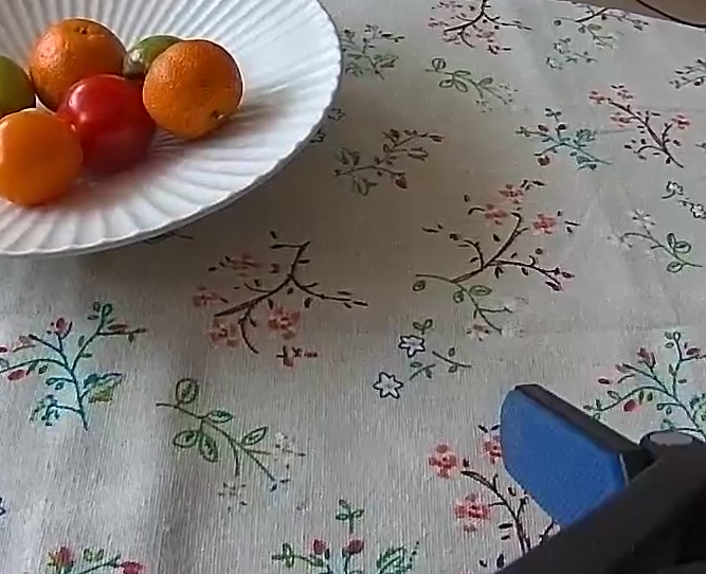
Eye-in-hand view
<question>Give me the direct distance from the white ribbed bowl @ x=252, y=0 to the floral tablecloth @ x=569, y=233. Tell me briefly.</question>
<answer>About 169 millimetres apart.</answer>
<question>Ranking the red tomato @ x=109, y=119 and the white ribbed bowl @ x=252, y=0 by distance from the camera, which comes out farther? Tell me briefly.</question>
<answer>The white ribbed bowl sits farther back.</answer>
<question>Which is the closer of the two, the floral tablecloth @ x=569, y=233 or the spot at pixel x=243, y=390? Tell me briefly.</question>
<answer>That's the spot at pixel x=243, y=390.</answer>
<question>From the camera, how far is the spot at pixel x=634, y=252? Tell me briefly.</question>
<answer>The camera is 304 millimetres from the spot at pixel x=634, y=252.</answer>
